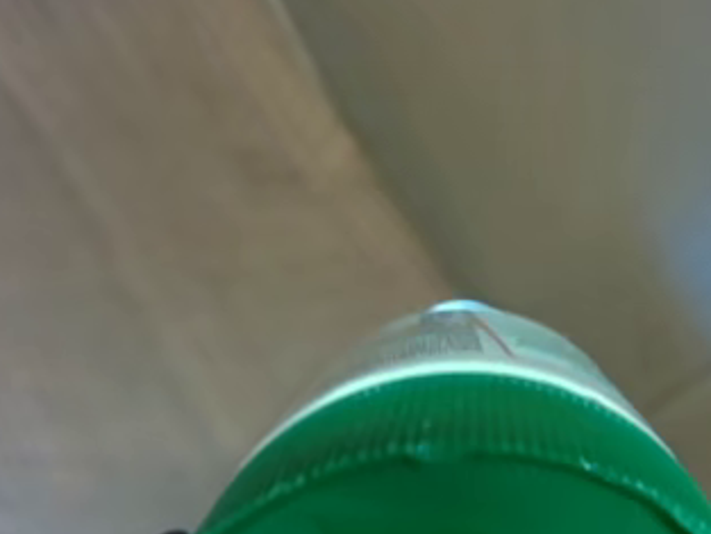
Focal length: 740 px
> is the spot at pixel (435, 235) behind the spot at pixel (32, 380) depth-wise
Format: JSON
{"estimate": true}
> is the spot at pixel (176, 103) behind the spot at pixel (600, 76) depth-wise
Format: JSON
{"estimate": true}
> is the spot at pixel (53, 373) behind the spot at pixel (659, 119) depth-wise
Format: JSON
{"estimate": true}
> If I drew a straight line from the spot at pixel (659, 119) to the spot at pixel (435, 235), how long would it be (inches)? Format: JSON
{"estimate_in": 7.2}
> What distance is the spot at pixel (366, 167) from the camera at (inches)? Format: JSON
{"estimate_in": 18.8}
